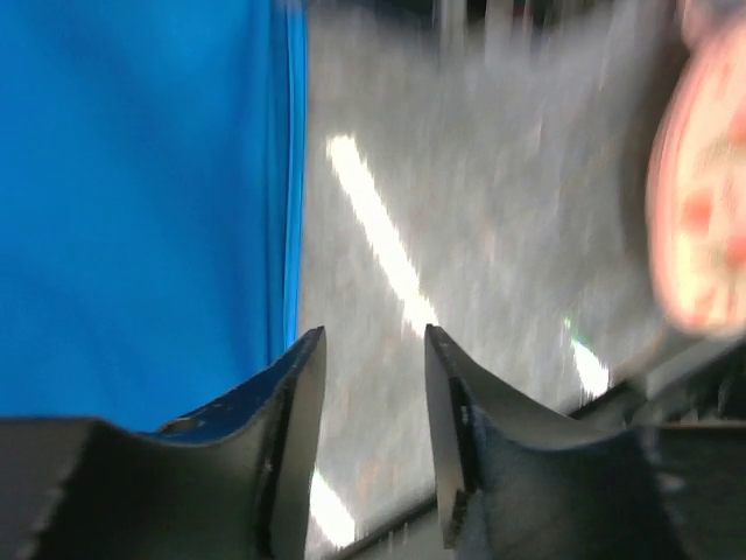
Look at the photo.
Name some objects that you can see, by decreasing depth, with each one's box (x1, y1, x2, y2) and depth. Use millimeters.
- pink patterned object: [647, 0, 746, 335]; 238 mm
- blue cloth: [0, 0, 307, 429]; 201 mm

